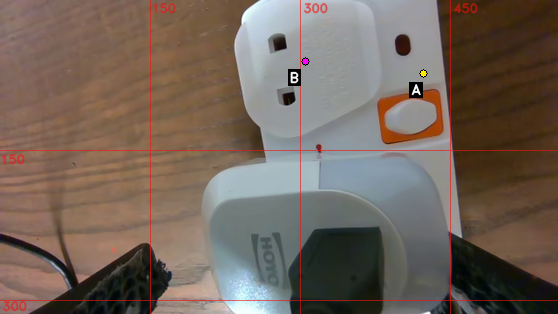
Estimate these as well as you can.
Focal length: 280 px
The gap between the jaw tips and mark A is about 8 cm.
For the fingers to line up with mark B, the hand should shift 1 cm right.
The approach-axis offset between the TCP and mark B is 3 cm.
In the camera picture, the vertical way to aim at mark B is up.
